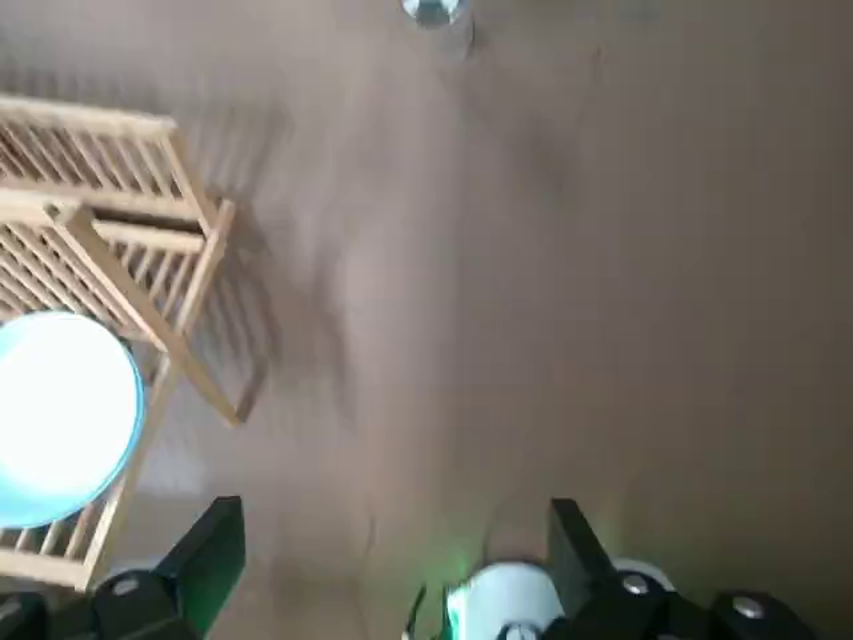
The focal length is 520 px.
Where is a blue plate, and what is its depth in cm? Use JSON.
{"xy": [72, 392], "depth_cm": 48.3}
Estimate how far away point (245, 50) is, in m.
0.55
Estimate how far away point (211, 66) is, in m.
0.56
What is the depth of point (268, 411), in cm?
67.7
